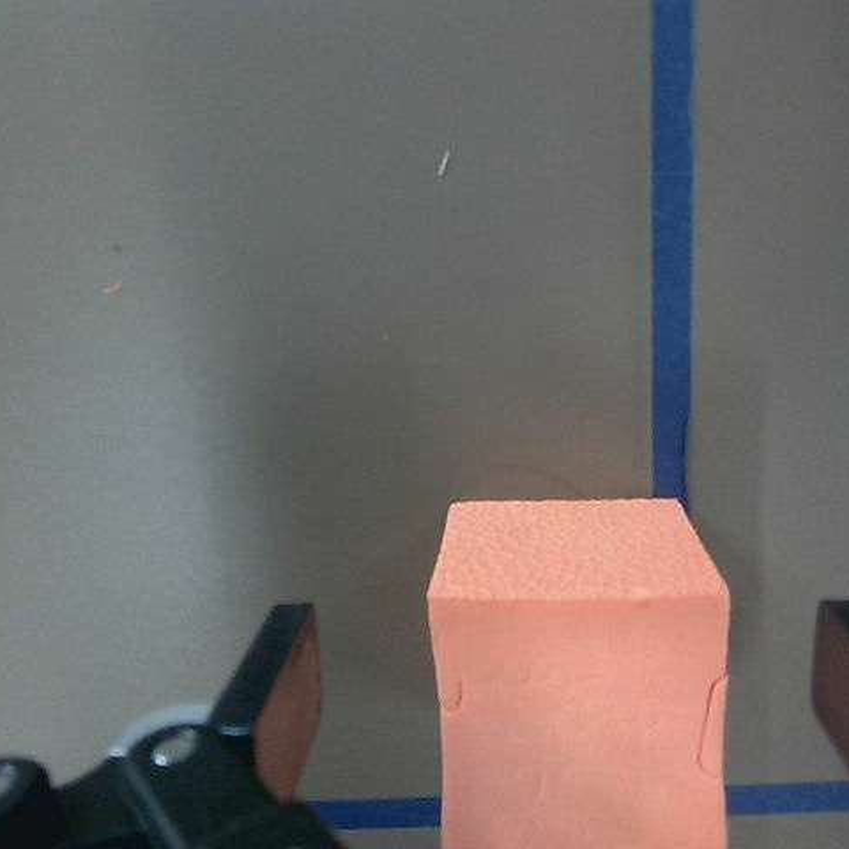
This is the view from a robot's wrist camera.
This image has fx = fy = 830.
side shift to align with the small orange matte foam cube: right 0.3 cm
